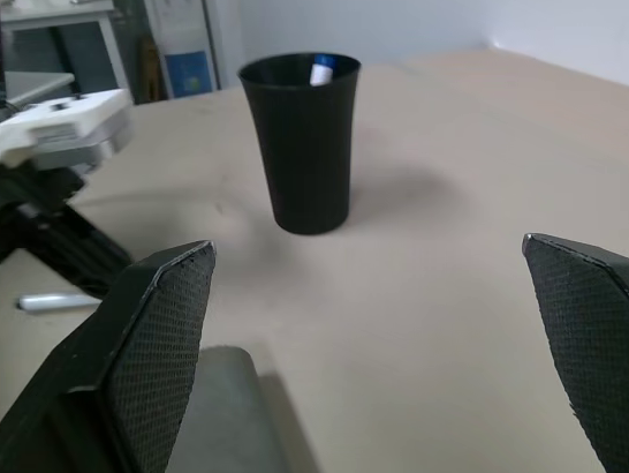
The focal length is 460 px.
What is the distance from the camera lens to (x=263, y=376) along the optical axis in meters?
0.238

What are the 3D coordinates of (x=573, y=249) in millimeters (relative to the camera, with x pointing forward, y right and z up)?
(82, 48, -2)

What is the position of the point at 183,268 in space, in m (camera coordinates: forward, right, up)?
(0.085, -0.024, -0.006)

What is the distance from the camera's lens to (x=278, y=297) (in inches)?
11.40

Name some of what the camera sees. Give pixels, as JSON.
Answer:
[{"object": "cup", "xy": [304, 143]}, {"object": "blue cap", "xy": [324, 61]}, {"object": "white marker barrel", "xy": [58, 301]}]

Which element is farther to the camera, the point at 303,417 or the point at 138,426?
the point at 303,417

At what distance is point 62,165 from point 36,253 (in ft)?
0.159

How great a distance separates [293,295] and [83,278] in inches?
4.70

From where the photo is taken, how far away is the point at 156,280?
7.4cm

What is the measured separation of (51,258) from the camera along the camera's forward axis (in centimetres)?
23.6

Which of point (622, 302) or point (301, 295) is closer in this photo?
point (622, 302)

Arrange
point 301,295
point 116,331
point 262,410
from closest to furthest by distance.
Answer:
point 116,331 < point 262,410 < point 301,295

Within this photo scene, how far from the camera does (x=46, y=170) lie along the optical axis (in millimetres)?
218

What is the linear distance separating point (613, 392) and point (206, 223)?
33.2cm

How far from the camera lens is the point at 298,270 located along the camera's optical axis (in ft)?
1.017

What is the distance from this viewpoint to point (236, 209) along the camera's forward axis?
0.385 metres

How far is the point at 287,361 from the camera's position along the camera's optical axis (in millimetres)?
245
